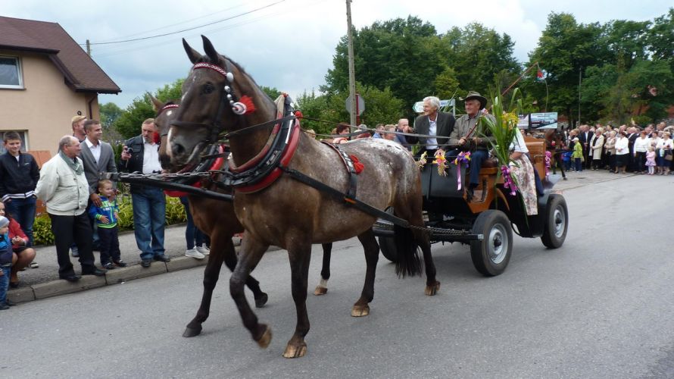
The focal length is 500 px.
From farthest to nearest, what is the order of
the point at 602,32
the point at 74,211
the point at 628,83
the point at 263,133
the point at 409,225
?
the point at 602,32 → the point at 628,83 → the point at 74,211 → the point at 409,225 → the point at 263,133

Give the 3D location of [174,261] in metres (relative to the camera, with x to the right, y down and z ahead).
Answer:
(-2.29, 1.02, 7.05)

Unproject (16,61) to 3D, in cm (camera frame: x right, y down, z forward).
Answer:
(-1241, -497, 1936)

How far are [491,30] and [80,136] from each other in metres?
51.4

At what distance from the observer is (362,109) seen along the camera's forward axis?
48.8ft

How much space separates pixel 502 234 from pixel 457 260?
949 mm

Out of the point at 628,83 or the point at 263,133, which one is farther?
the point at 628,83

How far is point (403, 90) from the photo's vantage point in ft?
134

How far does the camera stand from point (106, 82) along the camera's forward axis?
70.7 feet

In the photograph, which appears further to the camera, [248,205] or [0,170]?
[0,170]

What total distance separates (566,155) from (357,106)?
410 inches

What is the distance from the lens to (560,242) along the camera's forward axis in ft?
23.2

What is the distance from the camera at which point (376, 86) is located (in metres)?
41.3

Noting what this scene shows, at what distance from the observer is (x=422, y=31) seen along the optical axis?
5522 centimetres

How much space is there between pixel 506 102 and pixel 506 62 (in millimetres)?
46811

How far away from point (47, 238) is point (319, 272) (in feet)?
16.0

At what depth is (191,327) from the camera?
14.1 ft

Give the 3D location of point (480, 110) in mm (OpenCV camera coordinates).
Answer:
(1774, -978, 6184)

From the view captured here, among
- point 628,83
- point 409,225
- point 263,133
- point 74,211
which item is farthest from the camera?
point 628,83

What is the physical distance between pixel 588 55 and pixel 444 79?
551 inches

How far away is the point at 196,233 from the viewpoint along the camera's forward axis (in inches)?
298

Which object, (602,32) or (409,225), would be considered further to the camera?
(602,32)

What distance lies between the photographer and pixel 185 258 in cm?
720
